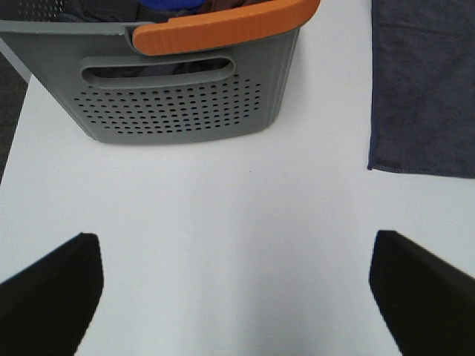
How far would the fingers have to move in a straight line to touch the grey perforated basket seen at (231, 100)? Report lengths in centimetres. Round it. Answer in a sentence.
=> The straight-line distance between the gripper tips and the grey perforated basket is 25 centimeters.
